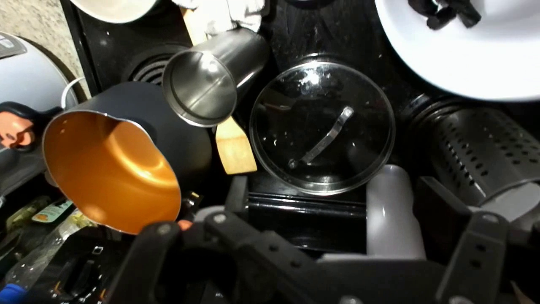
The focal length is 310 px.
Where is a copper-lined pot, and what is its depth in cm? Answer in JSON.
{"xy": [109, 177], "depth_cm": 57.5}
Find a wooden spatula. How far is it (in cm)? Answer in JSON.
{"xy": [236, 152], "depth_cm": 53.8}
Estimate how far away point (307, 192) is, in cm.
54.3
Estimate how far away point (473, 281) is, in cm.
7.6
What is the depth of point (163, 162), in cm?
59.5
